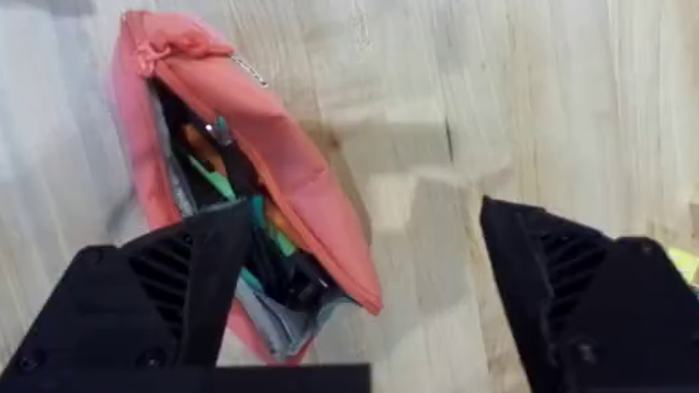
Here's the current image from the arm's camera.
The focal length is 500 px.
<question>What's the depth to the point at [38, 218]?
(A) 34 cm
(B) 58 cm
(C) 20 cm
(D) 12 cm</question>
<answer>(A) 34 cm</answer>
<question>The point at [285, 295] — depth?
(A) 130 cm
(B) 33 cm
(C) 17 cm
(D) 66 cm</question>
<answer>(B) 33 cm</answer>
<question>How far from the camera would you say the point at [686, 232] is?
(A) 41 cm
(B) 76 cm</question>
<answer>(A) 41 cm</answer>
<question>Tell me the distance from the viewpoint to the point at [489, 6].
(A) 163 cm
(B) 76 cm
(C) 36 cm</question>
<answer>(C) 36 cm</answer>
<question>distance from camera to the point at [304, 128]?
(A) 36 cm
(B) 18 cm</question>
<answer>(A) 36 cm</answer>
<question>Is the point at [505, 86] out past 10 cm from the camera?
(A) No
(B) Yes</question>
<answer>(B) Yes</answer>
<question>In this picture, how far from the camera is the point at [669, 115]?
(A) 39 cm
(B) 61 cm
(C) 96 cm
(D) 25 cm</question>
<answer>(A) 39 cm</answer>
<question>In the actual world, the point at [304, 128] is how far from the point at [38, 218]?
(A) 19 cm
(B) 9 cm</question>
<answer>(A) 19 cm</answer>
